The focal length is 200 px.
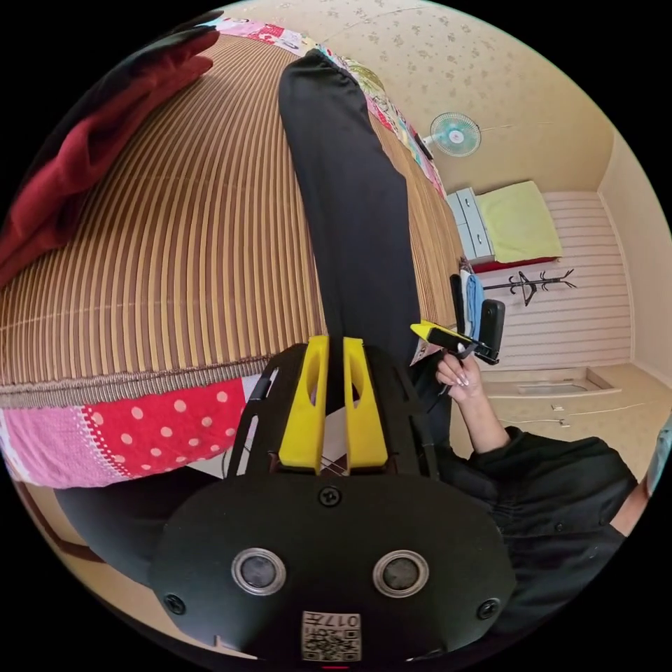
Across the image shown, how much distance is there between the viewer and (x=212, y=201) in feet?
0.41

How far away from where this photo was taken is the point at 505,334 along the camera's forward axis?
2.15m

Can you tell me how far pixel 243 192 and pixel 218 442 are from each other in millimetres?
238

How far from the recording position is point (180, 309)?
11.3 cm

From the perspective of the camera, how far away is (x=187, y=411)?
0.12 meters

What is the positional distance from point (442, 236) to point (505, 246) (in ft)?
6.21

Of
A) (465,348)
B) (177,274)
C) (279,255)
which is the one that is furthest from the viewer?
(465,348)

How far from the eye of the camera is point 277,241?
0.577 ft

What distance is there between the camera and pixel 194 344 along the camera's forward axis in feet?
0.39

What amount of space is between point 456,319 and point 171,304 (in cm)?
101.8

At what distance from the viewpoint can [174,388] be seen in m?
0.11

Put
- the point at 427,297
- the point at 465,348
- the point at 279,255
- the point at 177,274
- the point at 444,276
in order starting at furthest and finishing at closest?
1. the point at 444,276
2. the point at 427,297
3. the point at 465,348
4. the point at 279,255
5. the point at 177,274

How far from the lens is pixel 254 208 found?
15.7cm

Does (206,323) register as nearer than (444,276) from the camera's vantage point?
Yes

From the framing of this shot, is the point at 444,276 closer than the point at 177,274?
No

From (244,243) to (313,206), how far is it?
0.11 metres

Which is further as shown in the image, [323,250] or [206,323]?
[323,250]

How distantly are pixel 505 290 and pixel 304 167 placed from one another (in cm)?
295.8

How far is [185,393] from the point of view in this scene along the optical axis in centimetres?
11.5

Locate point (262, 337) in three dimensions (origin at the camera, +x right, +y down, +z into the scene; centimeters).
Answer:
(-6.4, -0.5, 16.0)

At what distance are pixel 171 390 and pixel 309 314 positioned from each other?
0.470 feet

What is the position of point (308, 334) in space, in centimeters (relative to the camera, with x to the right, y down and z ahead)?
(-3.1, -1.0, 19.7)

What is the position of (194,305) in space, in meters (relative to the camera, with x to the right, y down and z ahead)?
(-0.105, -0.028, 0.121)
